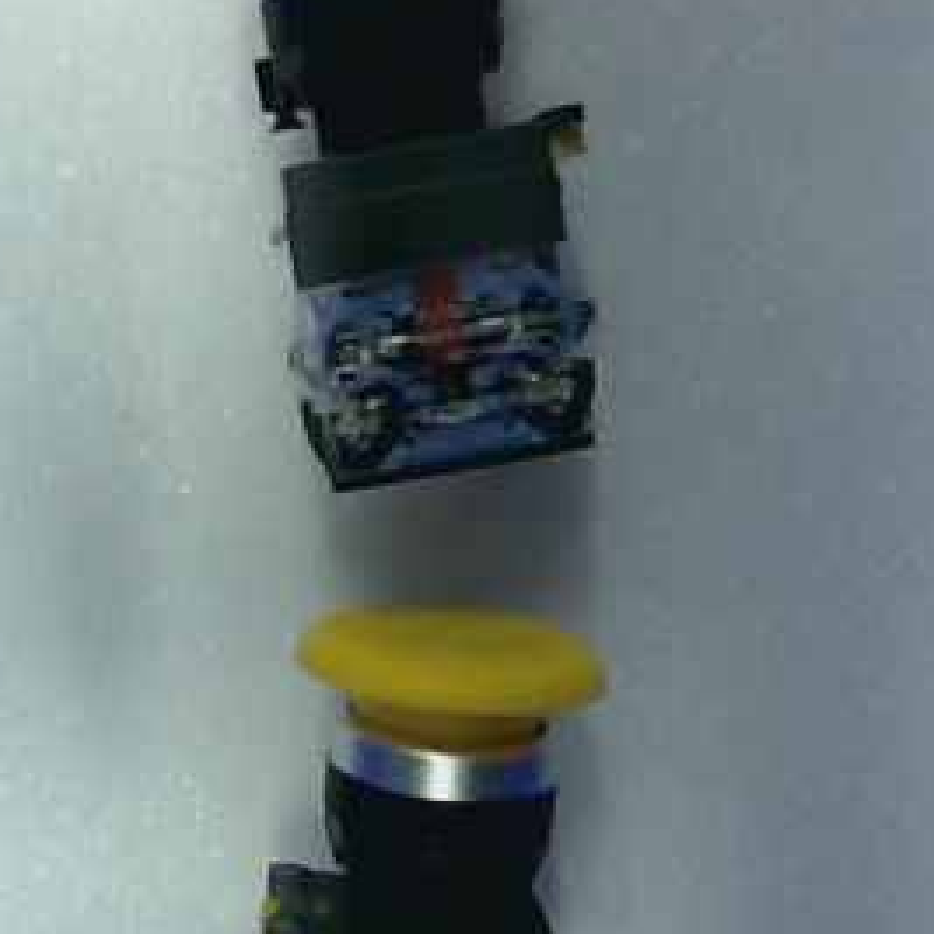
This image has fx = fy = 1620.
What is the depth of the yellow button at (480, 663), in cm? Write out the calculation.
Real size ≈ 3.7 cm
Opposite edges: (298, 659), (599, 667)
Apparent size = √((599 - 298)² + (667 - 659)²) = 301 px
Depth = focal length × real size / apparent size = 1620 × 3.7 / 301 = 19.9 cm
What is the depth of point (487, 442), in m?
0.192
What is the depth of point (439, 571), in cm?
22.4
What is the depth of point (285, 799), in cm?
22.7
